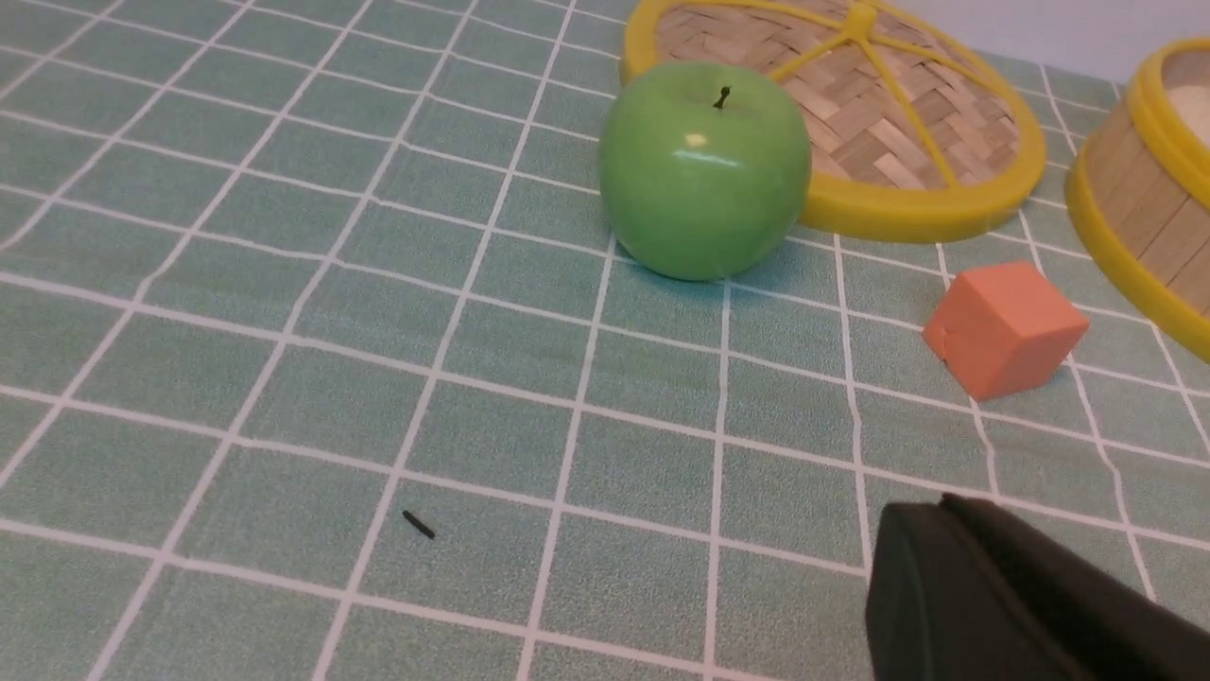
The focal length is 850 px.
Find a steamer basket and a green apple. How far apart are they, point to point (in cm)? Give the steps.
Steamer basket: pixel (922, 126), depth ≈ 39.4 cm
Green apple: pixel (703, 152), depth ≈ 27.9 cm
Difference in the image plane ≈ 11.9 cm
Depth difference = 39.4 − 27.9 = 11.5 cm
Straight-line distance = √(difference in the image plane² + depth difference²) = √(11.9² + 11.5²) = 16.5 cm
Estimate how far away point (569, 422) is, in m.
0.27
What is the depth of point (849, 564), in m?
0.25
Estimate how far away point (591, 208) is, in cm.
34.6
